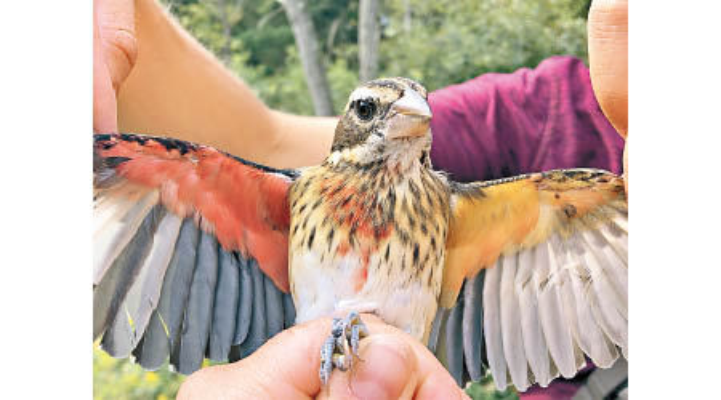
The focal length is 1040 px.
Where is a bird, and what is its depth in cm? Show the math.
Location: (358, 250)
Edges: (93, 236), (627, 269)
Size in the image = sqrt((627 - 93)^2 + (269 - 236)^2) = 535 px
Physical size ≈ 19.5 cm
Depth = focal length * physical size / size in the image = 1040 * 19.5 / 535 = 37.9 cm
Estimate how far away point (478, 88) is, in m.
0.445
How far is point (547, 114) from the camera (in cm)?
47.0
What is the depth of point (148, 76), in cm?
40.2
